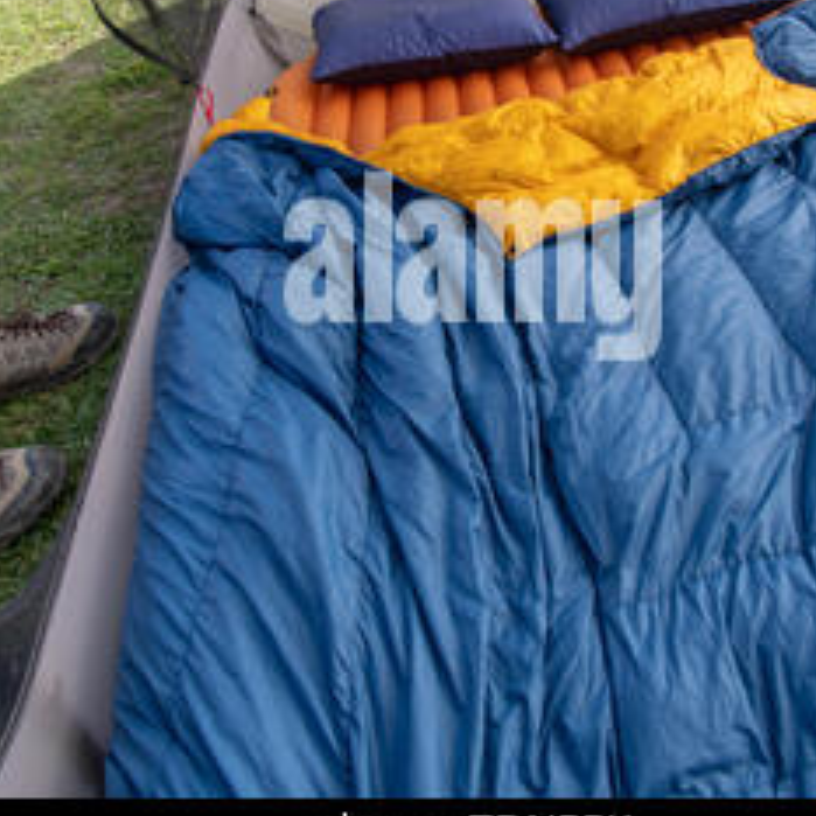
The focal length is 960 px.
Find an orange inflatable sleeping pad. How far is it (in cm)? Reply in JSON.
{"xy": [450, 92], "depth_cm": 141.2}
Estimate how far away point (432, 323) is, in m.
0.982
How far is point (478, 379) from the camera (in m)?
0.939
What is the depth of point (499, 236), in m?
1.073
